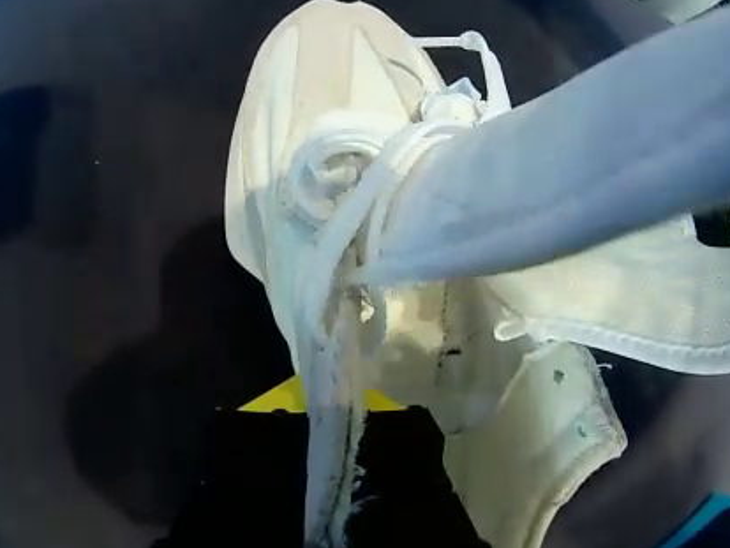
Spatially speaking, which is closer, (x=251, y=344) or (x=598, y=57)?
(x=251, y=344)

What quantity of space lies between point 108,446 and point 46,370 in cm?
5.2

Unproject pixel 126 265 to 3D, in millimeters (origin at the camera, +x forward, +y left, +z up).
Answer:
(153, 114, 1)

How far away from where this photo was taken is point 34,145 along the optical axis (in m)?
0.140

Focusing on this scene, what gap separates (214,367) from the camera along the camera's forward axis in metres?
0.161

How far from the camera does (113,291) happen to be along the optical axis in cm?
15.1

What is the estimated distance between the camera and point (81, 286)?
0.147 meters

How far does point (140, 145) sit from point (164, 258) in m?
0.061

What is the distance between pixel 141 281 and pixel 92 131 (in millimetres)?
89

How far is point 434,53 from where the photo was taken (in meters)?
0.193

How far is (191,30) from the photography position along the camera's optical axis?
0.163 metres

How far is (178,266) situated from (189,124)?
73mm

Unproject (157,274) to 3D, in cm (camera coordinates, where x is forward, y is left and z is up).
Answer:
(15.7, 9.7, -0.2)

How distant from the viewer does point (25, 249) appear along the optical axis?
13.9 cm

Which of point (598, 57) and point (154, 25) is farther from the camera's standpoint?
point (598, 57)

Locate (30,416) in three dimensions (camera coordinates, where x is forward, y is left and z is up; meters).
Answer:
(0.135, 0.182, -0.090)

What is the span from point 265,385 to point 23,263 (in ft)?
0.488

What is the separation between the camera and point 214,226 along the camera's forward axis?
164 millimetres

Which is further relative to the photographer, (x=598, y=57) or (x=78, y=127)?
(x=598, y=57)

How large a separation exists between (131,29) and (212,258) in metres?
0.155

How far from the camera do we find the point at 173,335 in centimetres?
15.7
